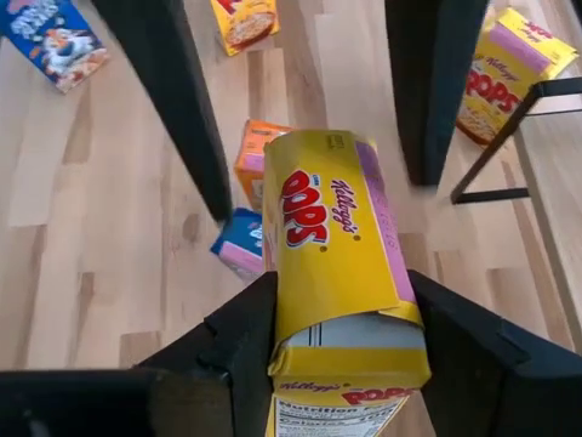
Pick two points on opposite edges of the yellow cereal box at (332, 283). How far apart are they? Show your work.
Physical span ≈ 3.0 cm
Edge pixels: (277, 285), (407, 281)
Span in the image = sqrt((407 - 277)^2 + (285 - 281)^2) = 130 px
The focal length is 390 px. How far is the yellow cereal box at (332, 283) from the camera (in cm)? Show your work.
Distance = focal length * physical span / span in the image = 390 * 3.0 / 130 = 9.0 cm
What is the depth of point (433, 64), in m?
0.09
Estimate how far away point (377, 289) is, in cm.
8.5
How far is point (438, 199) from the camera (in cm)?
40.8
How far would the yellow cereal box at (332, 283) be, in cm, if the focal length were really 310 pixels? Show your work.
Distance = focal length * physical span / span in the image = 310 * 3.0 / 130 = 7.2 cm
